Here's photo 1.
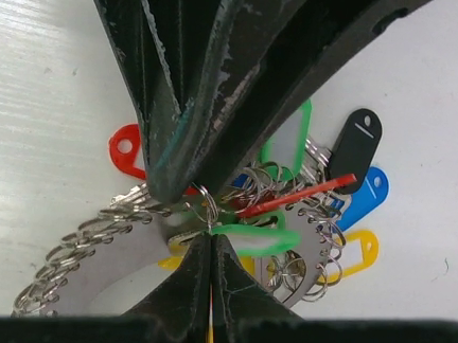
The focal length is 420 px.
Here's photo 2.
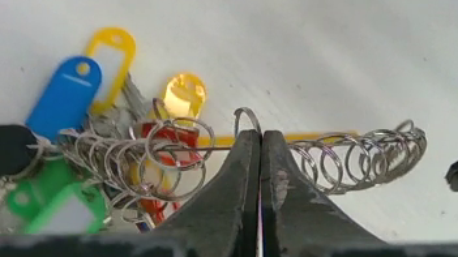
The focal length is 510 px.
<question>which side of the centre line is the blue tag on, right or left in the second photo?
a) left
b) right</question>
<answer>a</answer>
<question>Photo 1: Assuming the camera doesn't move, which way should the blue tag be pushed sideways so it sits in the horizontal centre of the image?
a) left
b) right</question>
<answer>a</answer>
